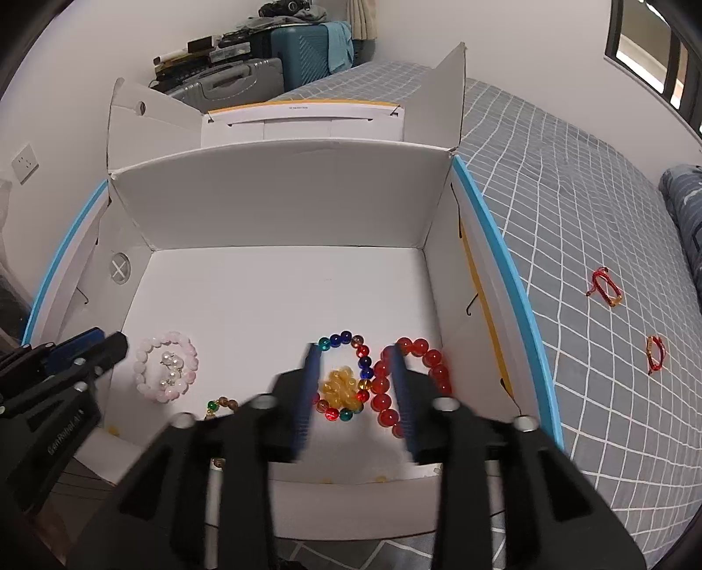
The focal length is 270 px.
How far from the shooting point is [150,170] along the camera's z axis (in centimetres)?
17.8

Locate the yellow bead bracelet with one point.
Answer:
(340,386)

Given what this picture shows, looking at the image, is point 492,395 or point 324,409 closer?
point 492,395

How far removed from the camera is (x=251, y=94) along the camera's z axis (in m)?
0.636

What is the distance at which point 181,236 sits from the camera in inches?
9.88

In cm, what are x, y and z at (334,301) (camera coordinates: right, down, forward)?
(-2.2, 1.4, 24.2)

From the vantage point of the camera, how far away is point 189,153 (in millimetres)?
175

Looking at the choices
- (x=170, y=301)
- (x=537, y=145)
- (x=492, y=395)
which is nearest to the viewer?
(x=492, y=395)

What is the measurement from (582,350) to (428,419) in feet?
0.887

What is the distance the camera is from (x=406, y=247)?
0.925 ft

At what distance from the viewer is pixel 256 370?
7.94 inches

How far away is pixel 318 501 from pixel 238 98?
0.910 m

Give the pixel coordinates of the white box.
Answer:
(281, 211)

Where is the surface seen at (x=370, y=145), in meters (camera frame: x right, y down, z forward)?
(0.009, -0.107, 0.187)

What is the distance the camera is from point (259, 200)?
0.225 m

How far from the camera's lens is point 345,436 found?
0.178 m

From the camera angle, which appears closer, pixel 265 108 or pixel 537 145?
pixel 265 108

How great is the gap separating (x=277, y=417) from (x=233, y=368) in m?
0.151

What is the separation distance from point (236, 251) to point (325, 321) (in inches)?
5.07
